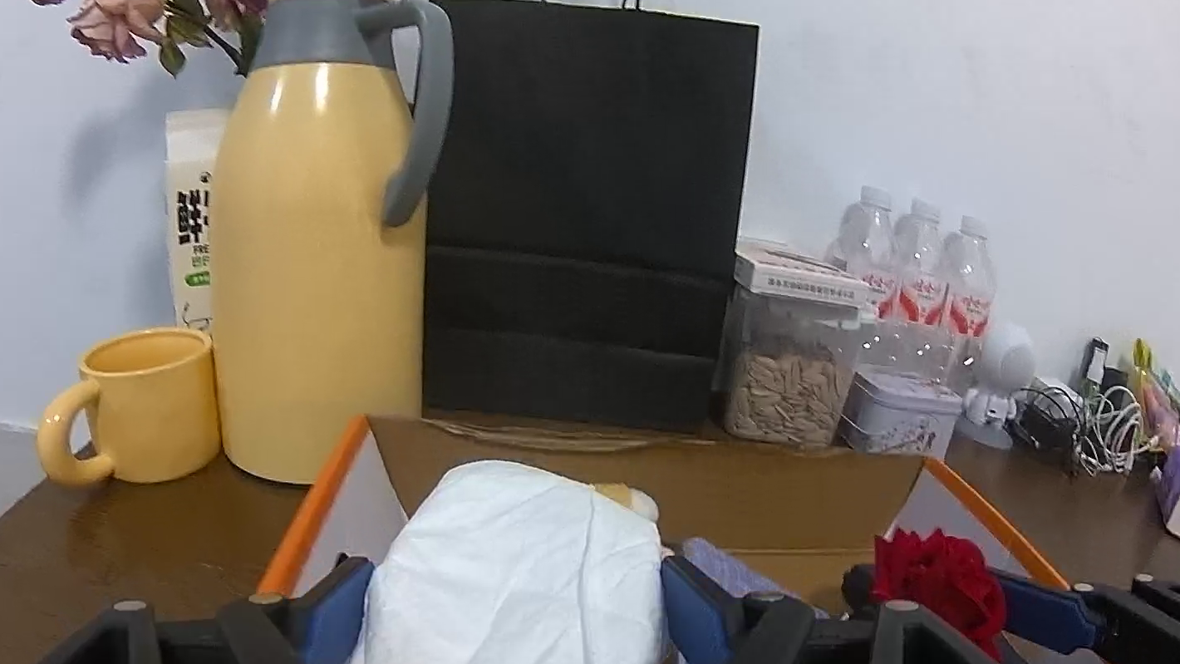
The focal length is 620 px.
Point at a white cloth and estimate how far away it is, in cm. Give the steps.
Location: (514, 612)
Opposite edges: (365, 611), (660, 589)
Size in pixels = sqrt((660 - 365)^2 + (611 - 589)^2) = 296 px
True size ≈ 6.5 cm
Distance from the camera = focal length * true size / size in pixels = 620 * 6.5 / 296 = 13.6 cm
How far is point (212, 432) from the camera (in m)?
0.37
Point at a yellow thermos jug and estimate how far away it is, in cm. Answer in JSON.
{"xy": [325, 161], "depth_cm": 29.9}
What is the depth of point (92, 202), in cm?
55.5
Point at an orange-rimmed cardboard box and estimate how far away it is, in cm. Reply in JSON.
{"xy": [801, 518], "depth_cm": 32.6}
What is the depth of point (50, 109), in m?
0.51
